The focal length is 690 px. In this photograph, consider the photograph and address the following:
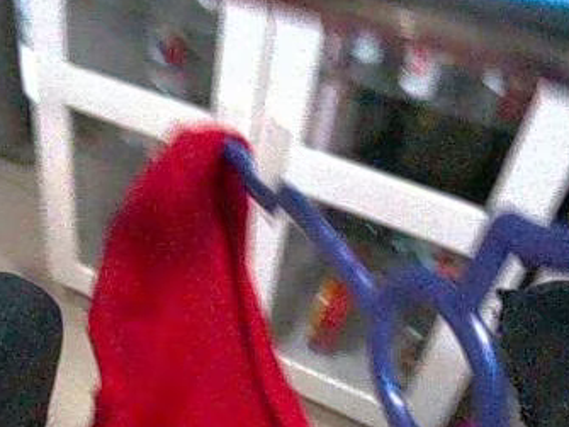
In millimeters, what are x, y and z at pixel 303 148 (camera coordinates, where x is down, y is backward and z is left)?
(-77, -852, -22)

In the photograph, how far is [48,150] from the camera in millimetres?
986

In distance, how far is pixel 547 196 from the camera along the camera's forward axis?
2.527ft

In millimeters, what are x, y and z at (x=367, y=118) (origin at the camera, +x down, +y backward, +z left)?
(-114, -858, -101)

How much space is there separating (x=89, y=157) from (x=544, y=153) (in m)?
0.613

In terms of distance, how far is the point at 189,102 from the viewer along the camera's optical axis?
910mm

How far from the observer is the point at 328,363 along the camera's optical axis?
3.322 feet

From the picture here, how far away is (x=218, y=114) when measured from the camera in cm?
86.8

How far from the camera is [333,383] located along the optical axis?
3.246 feet

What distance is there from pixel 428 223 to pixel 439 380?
9.71 inches

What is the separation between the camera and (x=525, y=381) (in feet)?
0.319

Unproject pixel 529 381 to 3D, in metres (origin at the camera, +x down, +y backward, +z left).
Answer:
(0.023, -0.096, -0.034)

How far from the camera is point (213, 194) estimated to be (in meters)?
0.245

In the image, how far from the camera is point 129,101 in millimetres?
905
